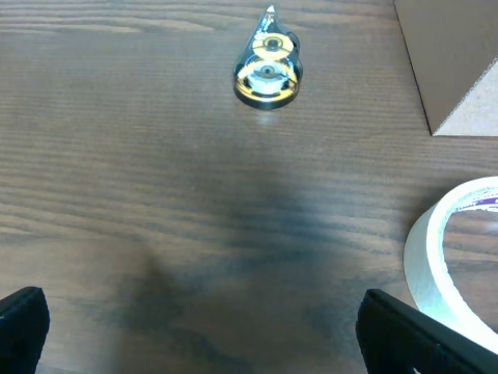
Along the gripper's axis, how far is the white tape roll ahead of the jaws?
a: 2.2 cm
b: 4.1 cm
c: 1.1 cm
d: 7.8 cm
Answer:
d
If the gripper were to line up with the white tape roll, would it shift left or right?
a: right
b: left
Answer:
a
